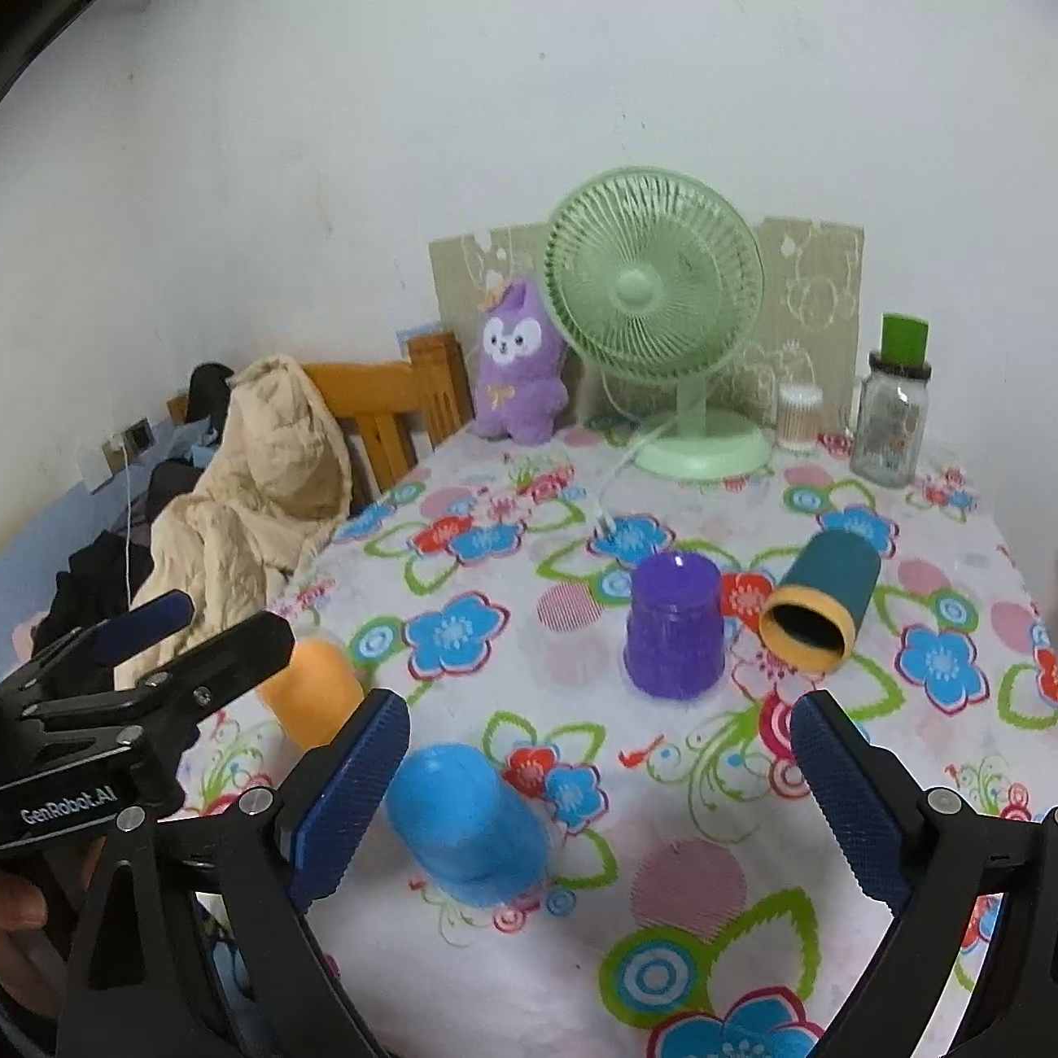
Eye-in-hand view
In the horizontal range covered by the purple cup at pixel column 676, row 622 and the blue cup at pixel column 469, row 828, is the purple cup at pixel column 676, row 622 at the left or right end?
Right.

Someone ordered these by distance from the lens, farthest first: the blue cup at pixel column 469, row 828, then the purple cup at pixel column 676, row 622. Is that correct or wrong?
Wrong.

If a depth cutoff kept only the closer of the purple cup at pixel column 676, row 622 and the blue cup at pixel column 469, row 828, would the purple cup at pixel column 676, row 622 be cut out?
Yes.

